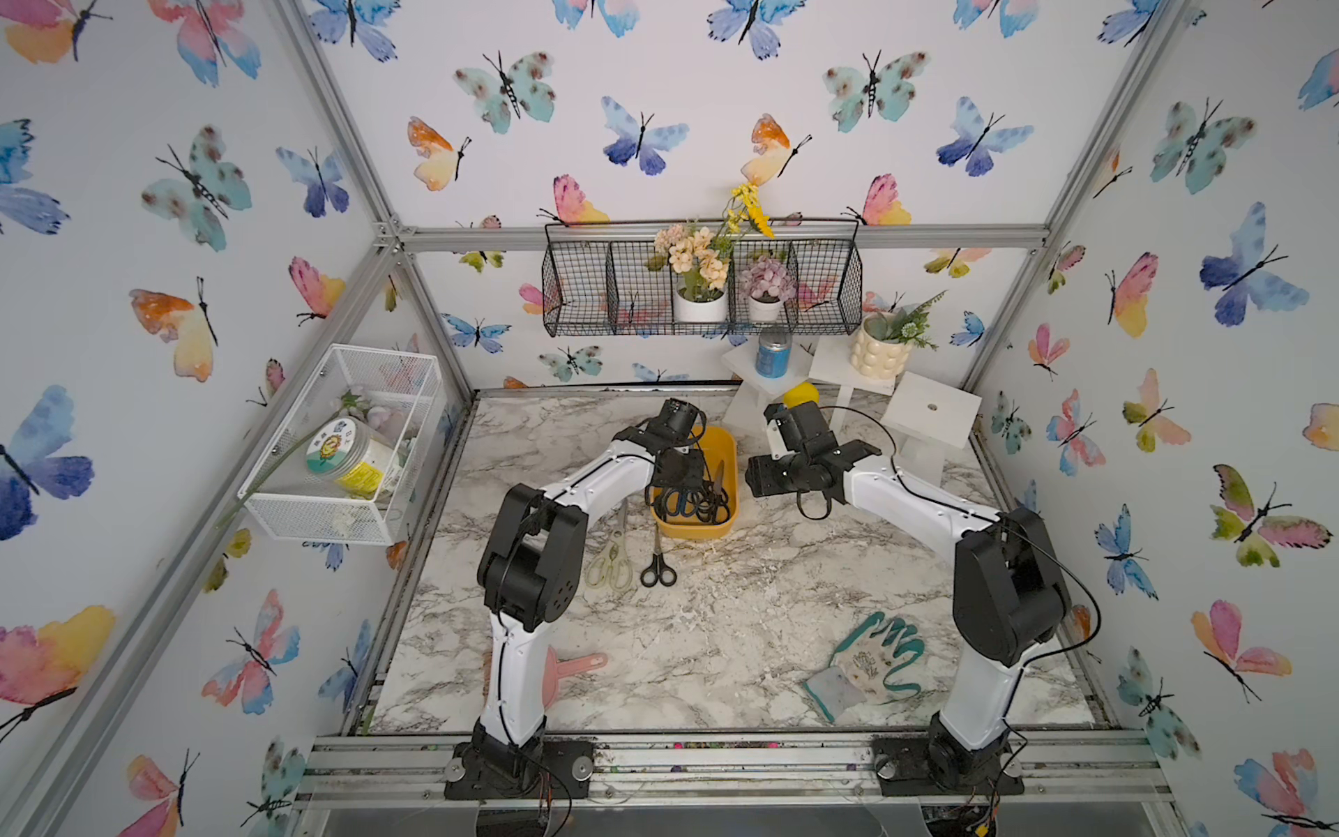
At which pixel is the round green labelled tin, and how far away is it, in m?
(358, 457), 0.644 m
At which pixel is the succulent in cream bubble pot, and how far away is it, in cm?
(883, 342), 87.9 cm
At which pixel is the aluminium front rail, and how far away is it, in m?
(1101, 768), 0.766 m
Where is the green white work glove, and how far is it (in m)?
(859, 670), 0.828 m
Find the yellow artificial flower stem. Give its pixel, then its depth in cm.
(746, 206), 83.3 cm
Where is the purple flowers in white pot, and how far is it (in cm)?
(766, 283), 89.7 cm
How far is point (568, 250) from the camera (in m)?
0.952
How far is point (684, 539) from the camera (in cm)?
99.5
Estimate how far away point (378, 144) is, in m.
0.855
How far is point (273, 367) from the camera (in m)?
0.729
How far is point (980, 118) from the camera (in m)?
0.833
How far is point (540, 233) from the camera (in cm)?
92.4
